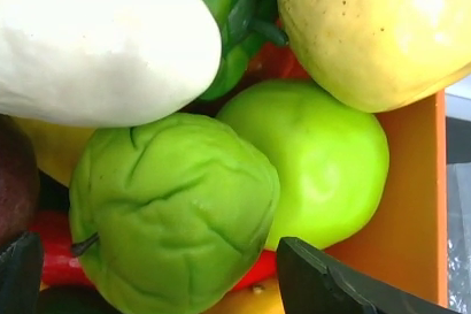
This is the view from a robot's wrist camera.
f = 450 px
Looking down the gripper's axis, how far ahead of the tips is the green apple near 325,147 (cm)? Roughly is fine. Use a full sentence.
The fingertips would come level with the green apple near 325,147 after a forward move of 4 centimetres.
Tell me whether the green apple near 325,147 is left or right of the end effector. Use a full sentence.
The green apple near 325,147 is positioned to the gripper's right.
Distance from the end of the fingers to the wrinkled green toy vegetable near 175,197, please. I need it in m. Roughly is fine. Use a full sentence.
The distance from the fingertips to the wrinkled green toy vegetable near 175,197 is 0.03 metres.
